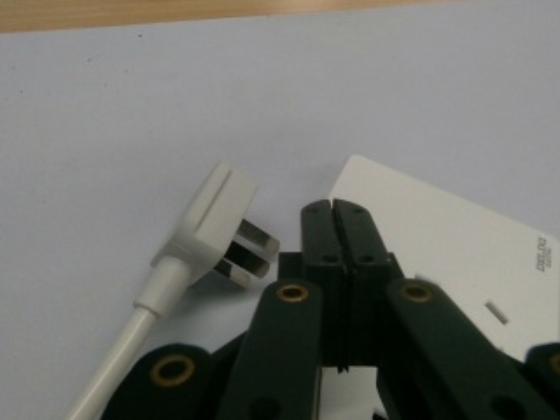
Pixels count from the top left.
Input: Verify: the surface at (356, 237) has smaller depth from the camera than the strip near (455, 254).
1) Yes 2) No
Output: 1
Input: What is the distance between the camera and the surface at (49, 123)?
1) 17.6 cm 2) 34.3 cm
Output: 1
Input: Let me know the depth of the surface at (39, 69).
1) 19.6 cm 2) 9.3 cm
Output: 1
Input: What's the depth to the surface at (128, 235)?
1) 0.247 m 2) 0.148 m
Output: 2
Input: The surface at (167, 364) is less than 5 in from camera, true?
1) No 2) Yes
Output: 2
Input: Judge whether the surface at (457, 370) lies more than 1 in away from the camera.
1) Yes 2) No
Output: 1
